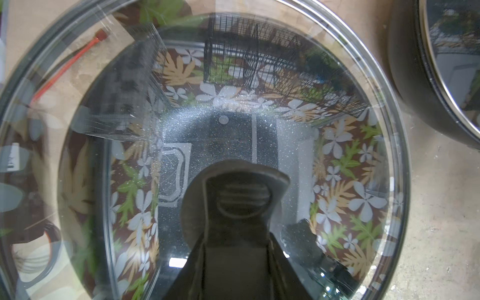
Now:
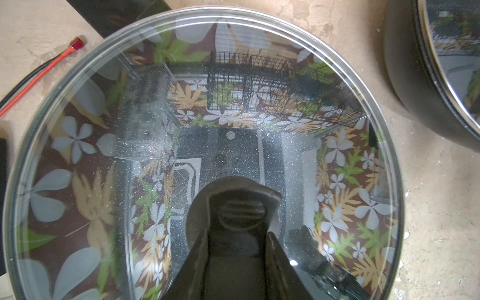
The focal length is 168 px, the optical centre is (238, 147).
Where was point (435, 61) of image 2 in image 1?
[432, 60]
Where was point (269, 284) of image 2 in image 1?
on the gripper
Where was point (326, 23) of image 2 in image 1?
hidden
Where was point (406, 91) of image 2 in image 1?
[406, 87]
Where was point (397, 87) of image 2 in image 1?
[398, 83]
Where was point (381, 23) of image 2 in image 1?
[388, 20]
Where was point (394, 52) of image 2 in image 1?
[396, 49]
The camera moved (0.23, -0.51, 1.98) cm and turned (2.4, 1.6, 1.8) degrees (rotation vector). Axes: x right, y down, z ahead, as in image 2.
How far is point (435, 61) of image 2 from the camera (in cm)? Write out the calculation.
In image 1: (432, 60)
Lens distortion: small, but non-square pixels can throw off triangulation
Estimated depth ~ 15.4 cm
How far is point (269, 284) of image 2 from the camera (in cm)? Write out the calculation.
In image 1: it moves with the camera, so can't triangulate
Estimated depth ~ 7.5 cm
